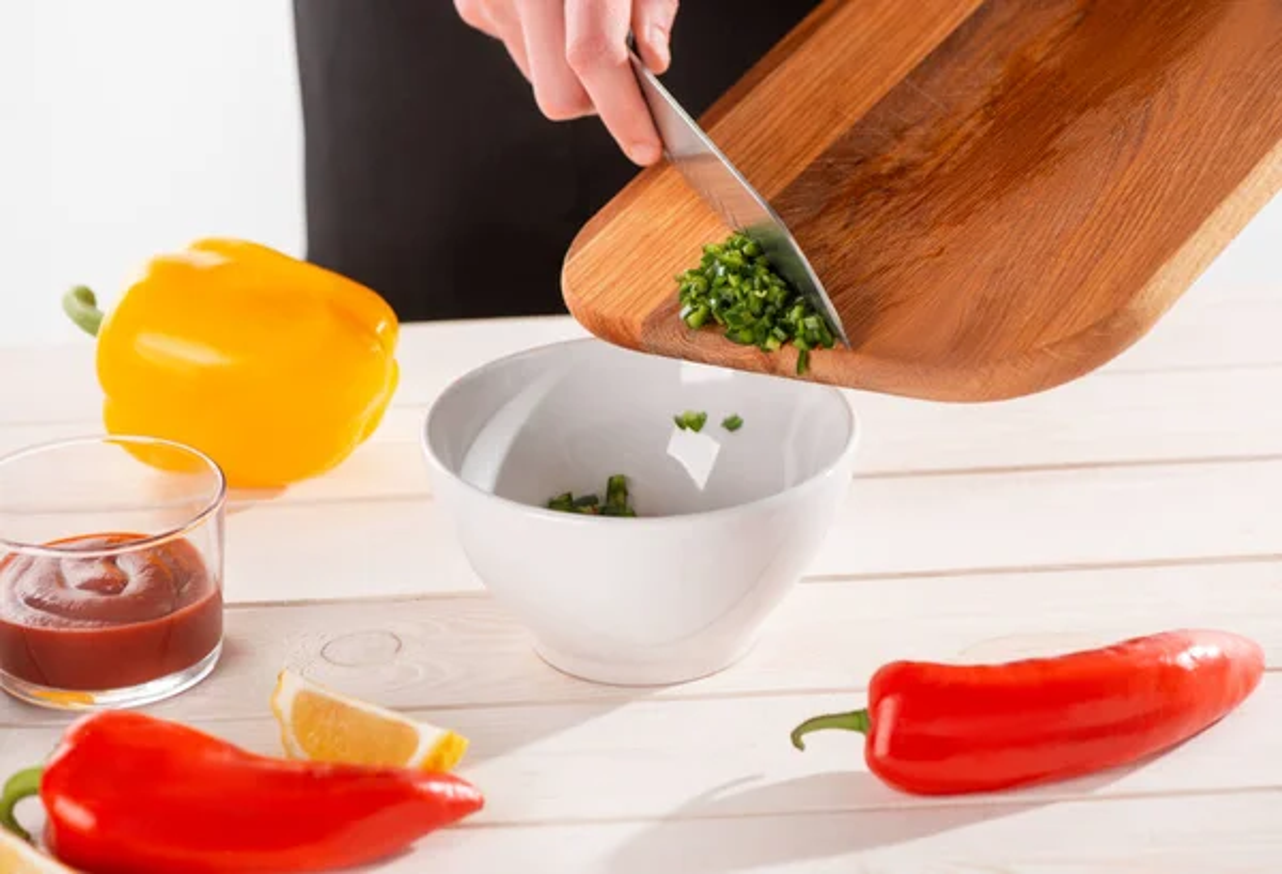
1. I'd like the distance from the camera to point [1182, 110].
101.1 centimetres.
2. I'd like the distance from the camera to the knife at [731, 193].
95.5 centimetres.
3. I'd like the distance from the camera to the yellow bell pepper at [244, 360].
104.3 centimetres.
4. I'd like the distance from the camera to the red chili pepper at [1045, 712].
86.1 centimetres.
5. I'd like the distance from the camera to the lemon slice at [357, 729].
87.1 centimetres.
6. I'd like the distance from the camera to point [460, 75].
131.4 centimetres.
